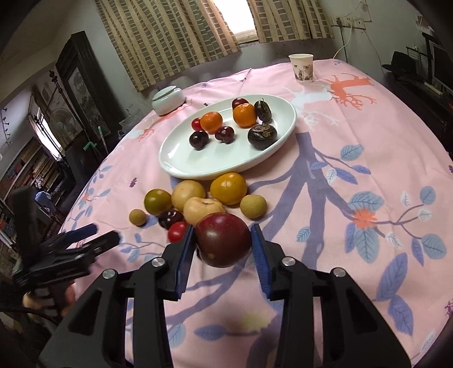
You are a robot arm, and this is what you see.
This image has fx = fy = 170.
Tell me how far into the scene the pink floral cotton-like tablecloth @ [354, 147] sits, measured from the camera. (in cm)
19.2 centimeters from the camera.
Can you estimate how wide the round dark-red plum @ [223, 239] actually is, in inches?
Best guess: 1.4 inches.
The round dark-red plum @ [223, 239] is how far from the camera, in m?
About 0.107 meters.
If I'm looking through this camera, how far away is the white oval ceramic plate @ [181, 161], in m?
The camera is 0.308 meters from the white oval ceramic plate @ [181, 161].
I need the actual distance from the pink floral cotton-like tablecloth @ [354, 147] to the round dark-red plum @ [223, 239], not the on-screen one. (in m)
They're about 0.220 meters apart.
